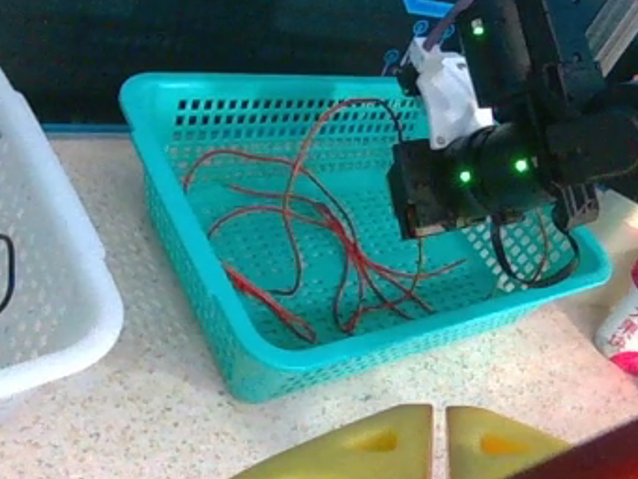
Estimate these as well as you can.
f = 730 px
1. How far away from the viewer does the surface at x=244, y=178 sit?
64.6 centimeters
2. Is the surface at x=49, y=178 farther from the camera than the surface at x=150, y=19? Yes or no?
no
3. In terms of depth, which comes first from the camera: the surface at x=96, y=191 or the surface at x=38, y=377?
the surface at x=38, y=377
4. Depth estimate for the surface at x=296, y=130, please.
64.4 centimeters
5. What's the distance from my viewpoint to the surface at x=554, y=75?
38.6 centimeters
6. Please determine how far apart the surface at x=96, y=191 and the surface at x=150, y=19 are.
14.6 centimeters
